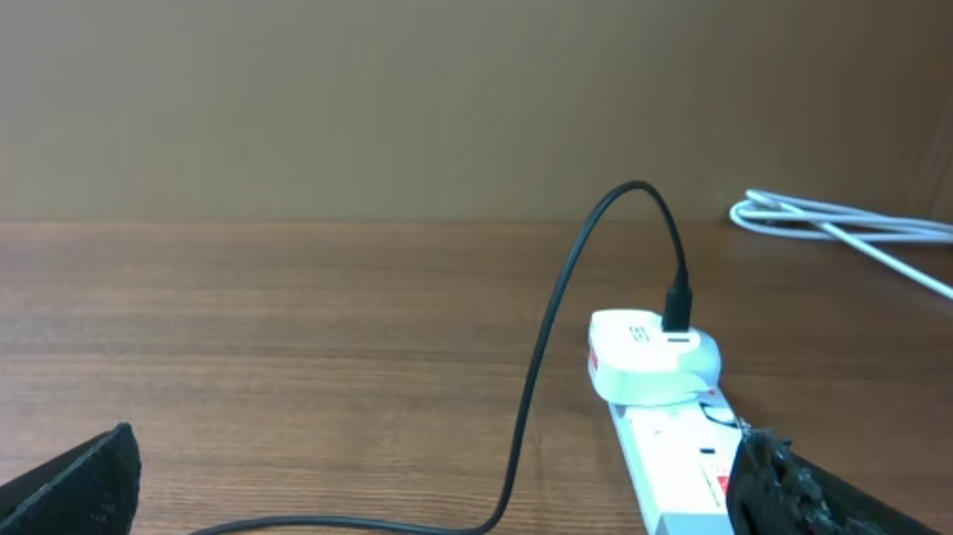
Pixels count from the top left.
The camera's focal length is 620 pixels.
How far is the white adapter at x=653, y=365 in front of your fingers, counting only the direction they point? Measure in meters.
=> 0.200
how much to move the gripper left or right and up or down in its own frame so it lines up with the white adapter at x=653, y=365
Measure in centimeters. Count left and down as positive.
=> [-11.6, 12.8]
